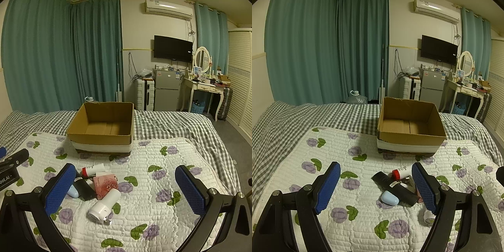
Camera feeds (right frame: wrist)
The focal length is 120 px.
Query: How far away does the black tube at pixel (395, 188) sit from the point where this was shot? Don't use digits.
Result: twenty-nine centimetres
Query: Give the depth of the light blue case at pixel (390, 198) relative to the camera. Don't use digits.
Result: twenty-seven centimetres
Query: Depth estimate for the grey checked sheet at pixel (283, 124), please. Don't use digits.
Result: forty-five centimetres
Query: Need depth of the point at (394, 84) from the camera. Don't use digits.
Result: two hundred seventeen centimetres
Query: In the actual world, the grey checked sheet at pixel (283, 124) is how far from the flowered quilt at pixel (345, 147)? Don't use digits.
Result: thirty-six centimetres
Query: I'd like to know which is nearer the camera: the point at (445, 51) or the flowered quilt at pixel (345, 147).
Result: the flowered quilt at pixel (345, 147)
Query: Does the open cardboard box at pixel (411, 126) appear deeper in the image than the point at (379, 70)?
Result: no
Query: farther from camera: the point at (349, 81) than the red cap at pixel (396, 175)?
Result: yes
